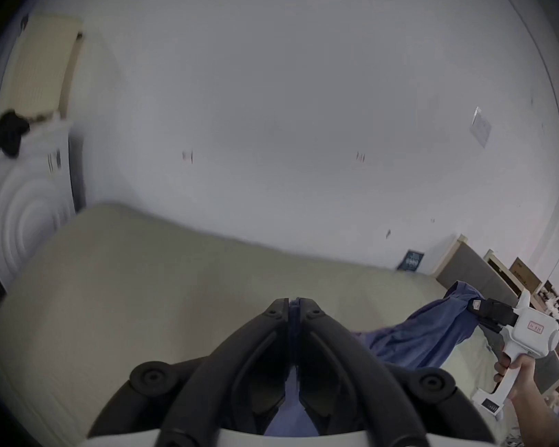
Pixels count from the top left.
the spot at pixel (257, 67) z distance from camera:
50.5 cm
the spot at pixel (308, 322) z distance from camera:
8.4 cm
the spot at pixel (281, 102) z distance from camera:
56.9 cm
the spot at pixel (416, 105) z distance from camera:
55.6 cm
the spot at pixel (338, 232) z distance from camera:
81.7 cm
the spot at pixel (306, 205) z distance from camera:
75.4 cm
